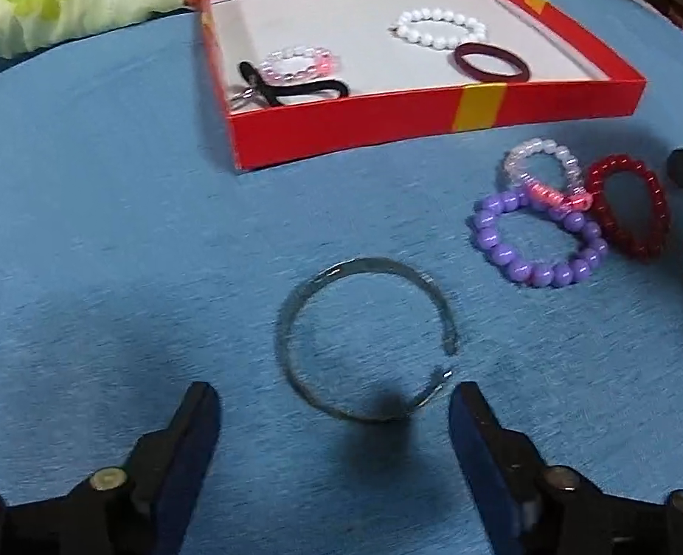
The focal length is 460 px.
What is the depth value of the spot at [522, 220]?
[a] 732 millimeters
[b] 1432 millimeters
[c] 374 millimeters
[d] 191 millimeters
[d]
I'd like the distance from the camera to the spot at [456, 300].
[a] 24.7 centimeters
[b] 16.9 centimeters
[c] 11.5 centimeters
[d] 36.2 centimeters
[b]
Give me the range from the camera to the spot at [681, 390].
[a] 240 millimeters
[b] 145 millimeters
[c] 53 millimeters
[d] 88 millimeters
[b]
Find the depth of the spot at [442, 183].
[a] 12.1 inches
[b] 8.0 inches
[b]
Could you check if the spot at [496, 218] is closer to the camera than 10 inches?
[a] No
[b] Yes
[b]
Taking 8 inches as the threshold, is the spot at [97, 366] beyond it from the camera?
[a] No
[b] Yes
[a]
